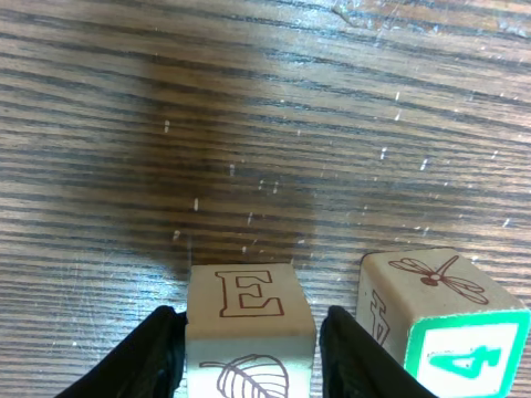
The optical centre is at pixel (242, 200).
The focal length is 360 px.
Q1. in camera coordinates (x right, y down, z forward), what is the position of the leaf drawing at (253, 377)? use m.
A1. [0.003, 0.040, 0.081]

